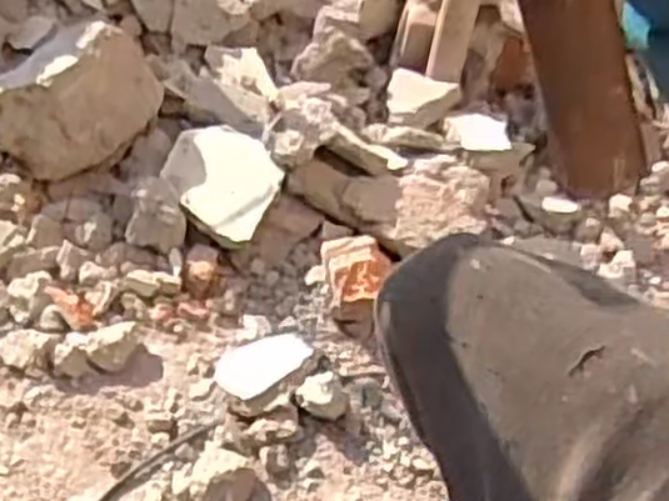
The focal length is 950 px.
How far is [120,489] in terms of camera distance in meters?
0.870

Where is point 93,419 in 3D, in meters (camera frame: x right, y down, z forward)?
(-0.240, 0.168, 0.920)

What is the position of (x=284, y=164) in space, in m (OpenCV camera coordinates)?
(-0.059, -0.094, 1.097)

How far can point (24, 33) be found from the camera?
118.6cm

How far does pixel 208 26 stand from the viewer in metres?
1.230

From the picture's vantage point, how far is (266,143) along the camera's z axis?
110.4 centimetres

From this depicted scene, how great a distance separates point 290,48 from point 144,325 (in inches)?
18.54

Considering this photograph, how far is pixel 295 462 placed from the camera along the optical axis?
35.56 inches

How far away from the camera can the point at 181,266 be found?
1041 mm

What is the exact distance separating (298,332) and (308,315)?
0.117 ft

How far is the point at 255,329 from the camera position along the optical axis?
1.027m

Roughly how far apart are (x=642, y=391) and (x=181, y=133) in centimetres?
69.5

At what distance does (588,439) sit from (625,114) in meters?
0.240

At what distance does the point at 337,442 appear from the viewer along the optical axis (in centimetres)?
92.7

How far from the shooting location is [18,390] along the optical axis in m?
0.930

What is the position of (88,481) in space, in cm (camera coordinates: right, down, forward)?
(-23.5, 22.0, 87.3)

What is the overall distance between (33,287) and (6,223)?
0.096 meters
